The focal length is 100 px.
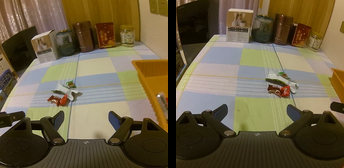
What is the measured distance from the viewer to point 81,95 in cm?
32.9

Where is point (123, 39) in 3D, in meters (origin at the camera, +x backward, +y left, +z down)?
(-0.537, -0.247, -0.286)

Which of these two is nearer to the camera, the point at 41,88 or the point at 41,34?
the point at 41,88

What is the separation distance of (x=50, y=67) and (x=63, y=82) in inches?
7.45

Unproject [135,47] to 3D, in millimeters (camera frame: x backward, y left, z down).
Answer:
(-531, -326, -238)

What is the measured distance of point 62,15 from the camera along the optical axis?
112.0 centimetres

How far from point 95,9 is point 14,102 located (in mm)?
705

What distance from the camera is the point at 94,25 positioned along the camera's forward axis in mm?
559

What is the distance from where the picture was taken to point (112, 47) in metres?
0.567

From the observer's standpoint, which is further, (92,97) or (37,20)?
(37,20)

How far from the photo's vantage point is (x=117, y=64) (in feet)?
1.391

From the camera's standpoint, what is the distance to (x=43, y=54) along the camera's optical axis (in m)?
0.566

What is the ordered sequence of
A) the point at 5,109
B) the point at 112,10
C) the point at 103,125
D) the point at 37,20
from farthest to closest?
1. the point at 37,20
2. the point at 112,10
3. the point at 5,109
4. the point at 103,125

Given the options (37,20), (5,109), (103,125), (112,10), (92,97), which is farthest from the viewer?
(37,20)

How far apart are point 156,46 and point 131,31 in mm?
174

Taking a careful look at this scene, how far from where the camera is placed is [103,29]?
0.497m

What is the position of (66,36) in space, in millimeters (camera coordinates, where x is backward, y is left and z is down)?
(-524, 102, -282)

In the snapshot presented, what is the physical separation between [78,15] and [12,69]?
84.8 cm

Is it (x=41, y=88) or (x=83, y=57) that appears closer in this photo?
(x=41, y=88)

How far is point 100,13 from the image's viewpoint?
19.78 inches

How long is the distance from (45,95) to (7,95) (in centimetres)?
67.8

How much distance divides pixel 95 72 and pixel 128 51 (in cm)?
26.6

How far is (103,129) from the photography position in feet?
0.726
